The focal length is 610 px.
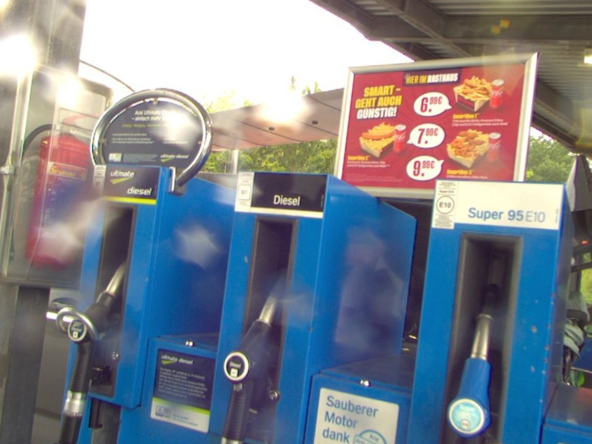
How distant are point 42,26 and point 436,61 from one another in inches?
51.1

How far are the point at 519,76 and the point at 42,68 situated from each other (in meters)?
1.43

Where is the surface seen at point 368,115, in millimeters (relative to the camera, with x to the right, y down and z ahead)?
(158, -227, 1395)

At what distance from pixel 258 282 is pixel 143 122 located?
528 millimetres

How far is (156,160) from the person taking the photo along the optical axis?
4.23 feet

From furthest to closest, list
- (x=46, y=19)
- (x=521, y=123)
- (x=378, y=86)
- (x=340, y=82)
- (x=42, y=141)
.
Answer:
1. (x=46, y=19)
2. (x=42, y=141)
3. (x=378, y=86)
4. (x=340, y=82)
5. (x=521, y=123)

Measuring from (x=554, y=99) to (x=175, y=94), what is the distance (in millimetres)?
819

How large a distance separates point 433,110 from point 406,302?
0.55 metres

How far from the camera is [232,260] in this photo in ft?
5.21

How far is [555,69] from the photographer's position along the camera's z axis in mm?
1308

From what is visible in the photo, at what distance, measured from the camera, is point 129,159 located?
140cm

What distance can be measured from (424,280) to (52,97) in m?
1.26

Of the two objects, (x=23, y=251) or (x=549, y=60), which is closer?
(x=549, y=60)

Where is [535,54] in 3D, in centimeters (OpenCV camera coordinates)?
(48, -33, 130)

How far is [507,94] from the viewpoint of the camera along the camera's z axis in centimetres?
125

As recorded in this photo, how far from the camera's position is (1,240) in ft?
5.54

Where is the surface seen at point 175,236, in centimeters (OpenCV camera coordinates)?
(-27, 3, 133)

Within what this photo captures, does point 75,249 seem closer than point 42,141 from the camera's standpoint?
No

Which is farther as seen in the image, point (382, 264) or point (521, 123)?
point (382, 264)

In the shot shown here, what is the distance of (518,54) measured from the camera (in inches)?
50.8

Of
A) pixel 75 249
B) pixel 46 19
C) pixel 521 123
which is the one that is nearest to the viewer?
pixel 521 123

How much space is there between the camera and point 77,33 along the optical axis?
1.93 m

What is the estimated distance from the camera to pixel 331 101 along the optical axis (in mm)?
1363
